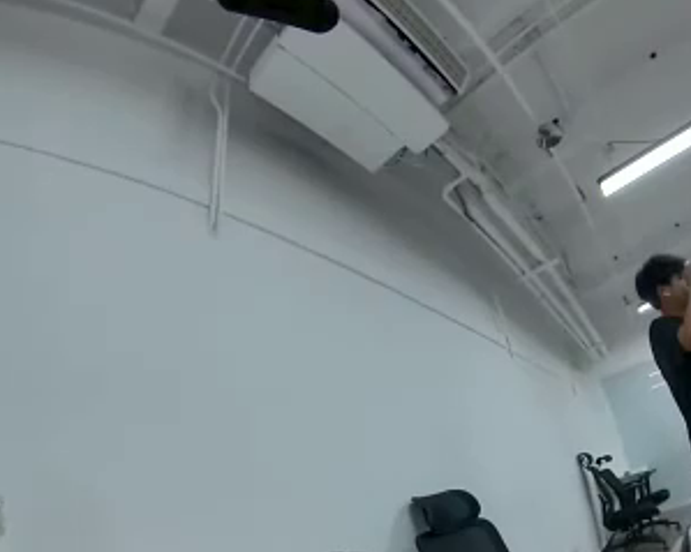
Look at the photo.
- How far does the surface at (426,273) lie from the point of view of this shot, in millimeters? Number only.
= 2359
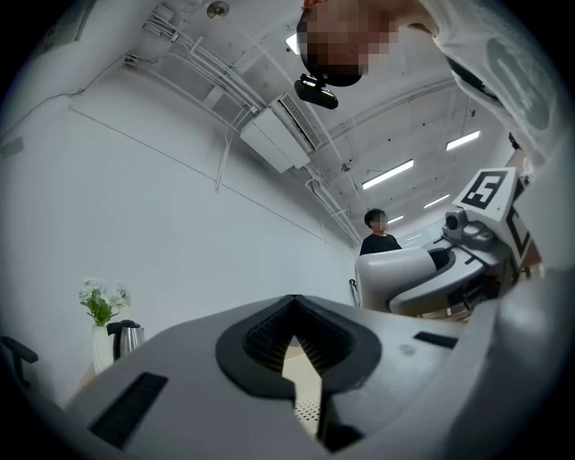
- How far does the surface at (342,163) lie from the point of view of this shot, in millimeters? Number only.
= 2082
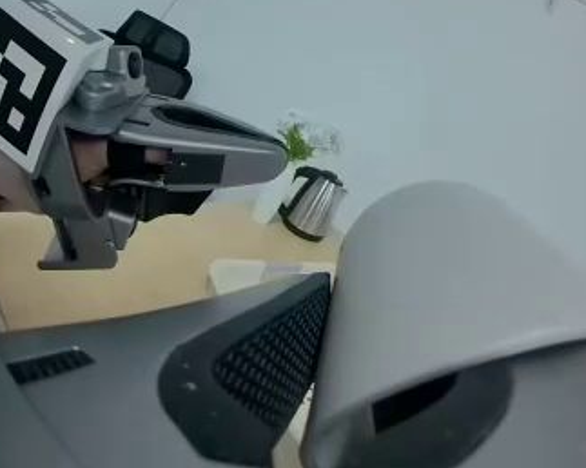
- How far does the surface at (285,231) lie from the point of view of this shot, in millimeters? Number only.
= 892
